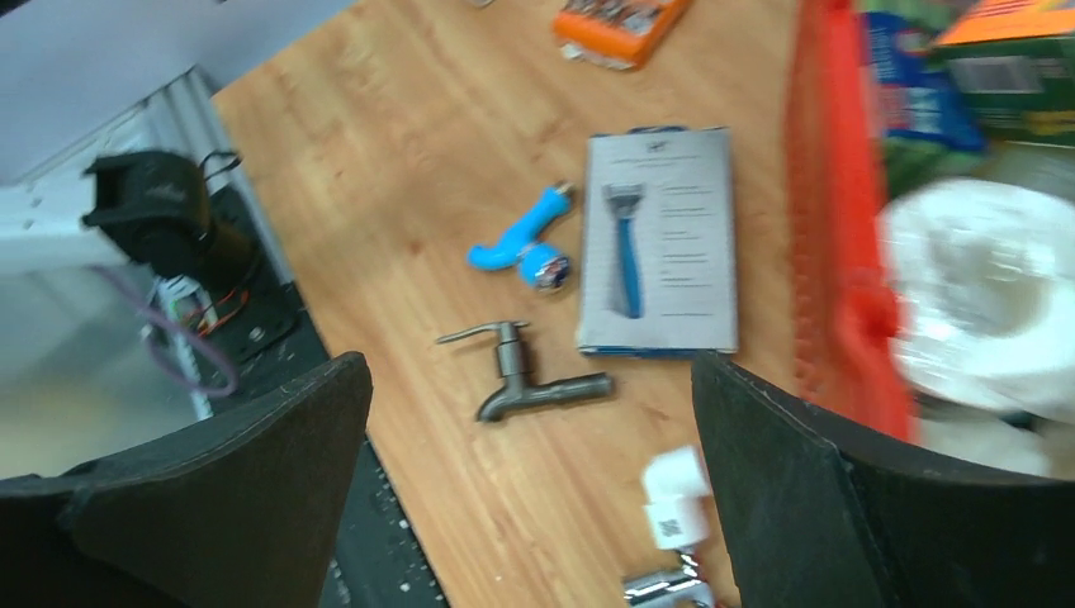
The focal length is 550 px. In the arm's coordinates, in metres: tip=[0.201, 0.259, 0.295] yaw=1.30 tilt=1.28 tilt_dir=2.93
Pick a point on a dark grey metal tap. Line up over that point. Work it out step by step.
Dark grey metal tap: at (520, 395)
Spot straight below the gripper: (597, 470)
Offset right in the picture ≈ -0.056 m
Offset up in the picture ≈ 0.054 m
Picture right, in the arm's axes = (cos(yaw), sin(yaw)) = (cos(1.30), sin(1.30)) = (0.267, 0.964)
Picture up, in the arm's axes = (-sin(yaw), cos(yaw)) = (-0.964, 0.267)
Move = offset right × picture right + offset up × picture up = -0.056 × (0.267, 0.964) + 0.054 × (-0.964, 0.267) = (-0.067, -0.040) m
Target = tip + move = (0.201, 0.259) + (-0.067, -0.040) = (0.134, 0.219) m
Length of the move = √((-0.067)² + (-0.040)²) = 0.078 m
Lined up to begin with (within 0.02 m)? 0.078 ≥ 0.02, so no
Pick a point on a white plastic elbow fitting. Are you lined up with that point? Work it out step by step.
White plastic elbow fitting: at (673, 478)
Spot straight below the gripper: (597, 470)
Offset right in the picture ≈ 0.053 m
Offset up in the picture ≈ -0.010 m
Picture right, in the arm's axes = (cos(yaw), sin(yaw)) = (cos(1.30), sin(1.30)) = (0.267, 0.964)
Picture up, in the arm's axes = (-sin(yaw), cos(yaw)) = (-0.964, 0.267)
Move = offset right × picture right + offset up × picture up = 0.053 × (0.267, 0.964) + (-0.010) × (-0.964, 0.267) = (0.024, 0.048) m
Target = tip + move = (0.201, 0.259) + (0.024, 0.048) = (0.225, 0.307) m
Length of the move = √(0.024² + 0.048²) = 0.054 m
Lined up (within 0.02 m)? 0.054 ≥ 0.02, so no
